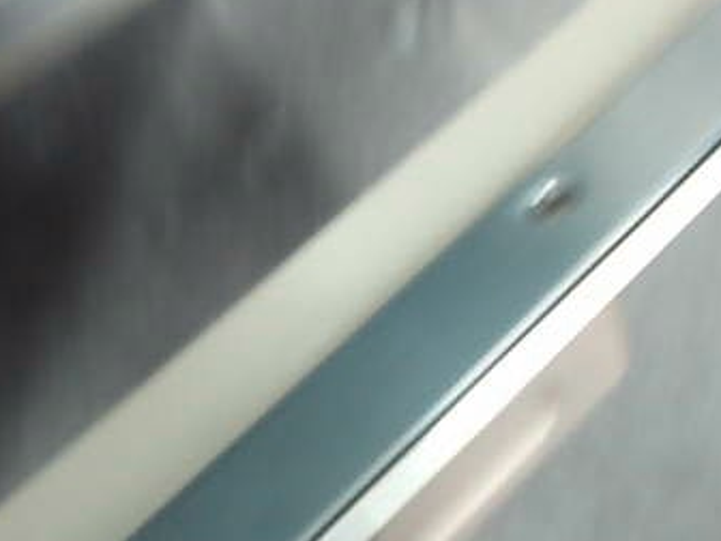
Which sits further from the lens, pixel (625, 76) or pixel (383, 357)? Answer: Between pixel (383, 357) and pixel (625, 76), the greater distance from the camera belongs to pixel (625, 76).
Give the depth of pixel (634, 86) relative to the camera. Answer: As far as I can tell, pixel (634, 86) is 14.1 cm from the camera.
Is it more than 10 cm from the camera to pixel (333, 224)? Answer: yes
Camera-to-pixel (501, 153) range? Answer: Along the camera's viewing axis, pixel (501, 153) is 14.5 cm out.
